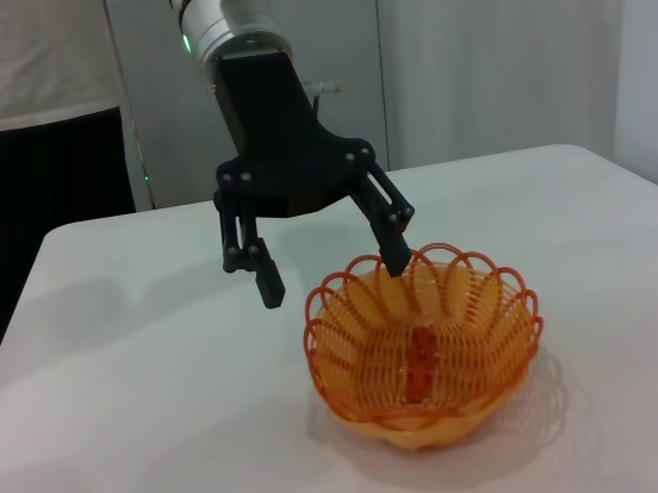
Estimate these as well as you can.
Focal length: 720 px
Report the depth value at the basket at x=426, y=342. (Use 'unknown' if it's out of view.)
47.3 centimetres

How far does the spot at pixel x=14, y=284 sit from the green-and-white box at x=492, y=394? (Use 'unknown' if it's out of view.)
unknown

